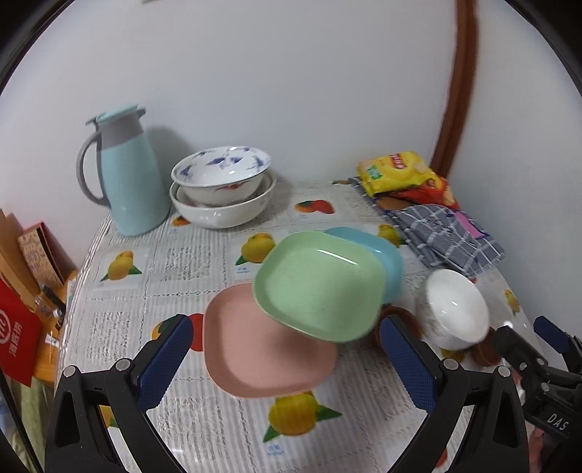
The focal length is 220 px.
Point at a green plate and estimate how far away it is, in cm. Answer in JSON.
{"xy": [318, 283], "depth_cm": 27.6}
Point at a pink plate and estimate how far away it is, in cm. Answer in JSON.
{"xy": [253, 355], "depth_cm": 23.7}
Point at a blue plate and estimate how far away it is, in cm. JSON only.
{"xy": [389, 255], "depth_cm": 34.4}
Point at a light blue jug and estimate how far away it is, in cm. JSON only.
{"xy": [136, 197], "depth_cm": 32.4}
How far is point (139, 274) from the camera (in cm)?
30.1
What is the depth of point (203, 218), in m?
0.33
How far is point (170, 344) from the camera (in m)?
0.08
